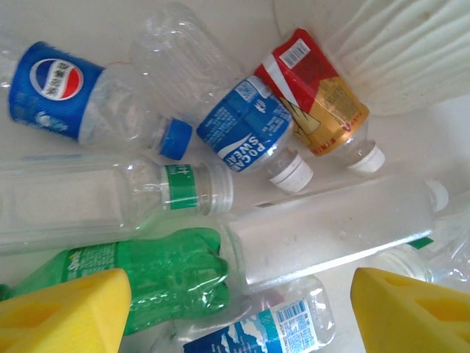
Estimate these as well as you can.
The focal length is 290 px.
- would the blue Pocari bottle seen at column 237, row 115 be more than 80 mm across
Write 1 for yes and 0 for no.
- 0
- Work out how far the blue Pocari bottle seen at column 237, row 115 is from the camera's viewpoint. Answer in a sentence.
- The blue Pocari bottle seen at column 237, row 115 sits 195 mm from the camera.
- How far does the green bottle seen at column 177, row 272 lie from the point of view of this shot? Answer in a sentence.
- Seen from the camera, the green bottle seen at column 177, row 272 lies at a depth of 182 mm.
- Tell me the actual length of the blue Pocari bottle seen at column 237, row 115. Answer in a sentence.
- Along its longest axis, the blue Pocari bottle seen at column 237, row 115 measures 163 mm.
